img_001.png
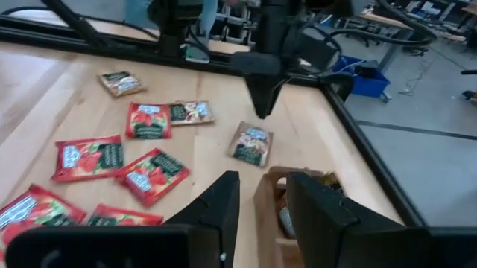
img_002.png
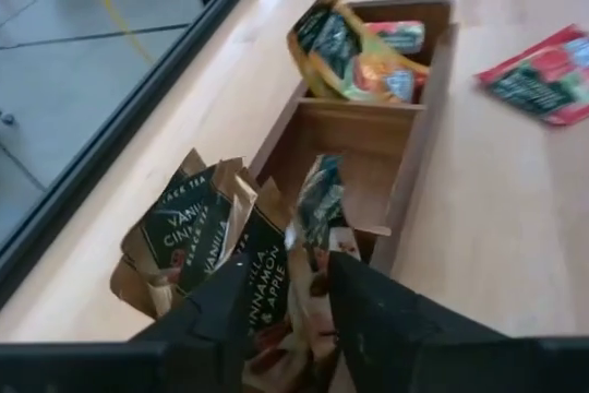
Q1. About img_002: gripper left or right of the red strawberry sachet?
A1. left

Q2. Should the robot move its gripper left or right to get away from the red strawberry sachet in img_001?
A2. right

